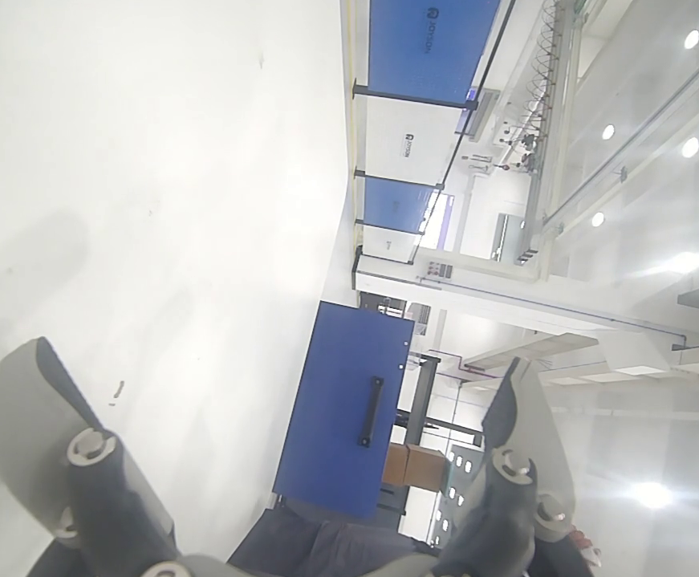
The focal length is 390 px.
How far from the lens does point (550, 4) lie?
18.085 ft

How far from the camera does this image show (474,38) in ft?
10.676

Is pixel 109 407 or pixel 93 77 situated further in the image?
pixel 109 407

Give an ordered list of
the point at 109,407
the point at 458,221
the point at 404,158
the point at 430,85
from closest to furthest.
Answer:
1. the point at 109,407
2. the point at 430,85
3. the point at 404,158
4. the point at 458,221

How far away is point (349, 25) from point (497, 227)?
4.510 metres

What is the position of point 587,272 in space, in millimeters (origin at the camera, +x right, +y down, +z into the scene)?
(3658, -235, 6268)

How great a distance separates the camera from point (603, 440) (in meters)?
5.960

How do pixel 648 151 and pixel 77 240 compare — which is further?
pixel 648 151

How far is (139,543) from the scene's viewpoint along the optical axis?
2.35 inches

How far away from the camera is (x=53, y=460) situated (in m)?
0.070

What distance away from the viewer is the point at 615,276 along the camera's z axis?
5.821m

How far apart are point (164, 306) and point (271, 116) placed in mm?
167

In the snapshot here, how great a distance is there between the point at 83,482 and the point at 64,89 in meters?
0.110

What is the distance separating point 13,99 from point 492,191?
751.1 centimetres

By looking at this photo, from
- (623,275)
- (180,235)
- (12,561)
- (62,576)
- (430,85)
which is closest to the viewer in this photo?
(62,576)

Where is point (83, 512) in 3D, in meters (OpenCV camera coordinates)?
(-0.050, 0.042, 0.061)

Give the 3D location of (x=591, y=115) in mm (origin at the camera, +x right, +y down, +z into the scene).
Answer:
(3544, -2515, 6147)

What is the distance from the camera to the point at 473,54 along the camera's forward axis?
132.72 inches

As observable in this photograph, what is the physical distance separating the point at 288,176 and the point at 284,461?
57.2 cm

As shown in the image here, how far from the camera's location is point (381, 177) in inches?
205.99

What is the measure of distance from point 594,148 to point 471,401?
4.658 meters

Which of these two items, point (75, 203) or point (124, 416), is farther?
point (124, 416)

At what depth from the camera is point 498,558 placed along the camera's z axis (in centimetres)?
6.4
